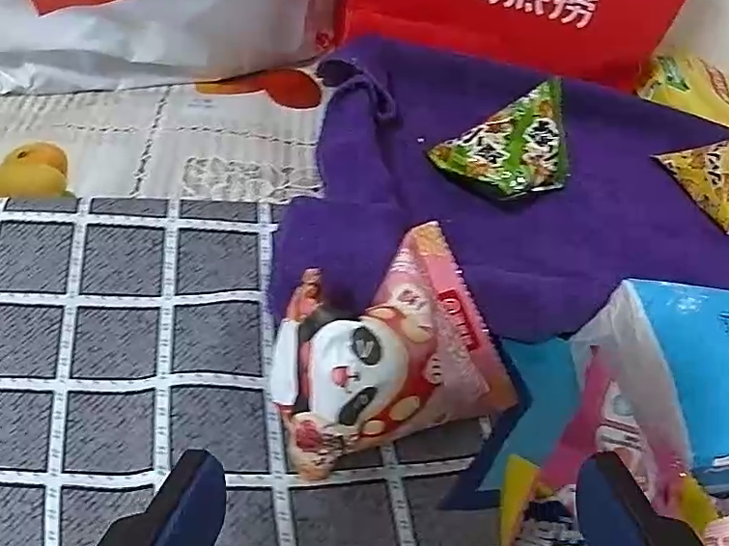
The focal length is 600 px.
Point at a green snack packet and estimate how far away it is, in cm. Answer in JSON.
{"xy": [510, 155], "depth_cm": 30.4}
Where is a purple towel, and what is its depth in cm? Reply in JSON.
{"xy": [547, 259], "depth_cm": 30.5}
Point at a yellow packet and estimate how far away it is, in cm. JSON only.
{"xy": [682, 81], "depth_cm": 43.2}
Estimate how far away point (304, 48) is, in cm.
37.4
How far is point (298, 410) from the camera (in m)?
0.19
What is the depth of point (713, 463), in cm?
18.9
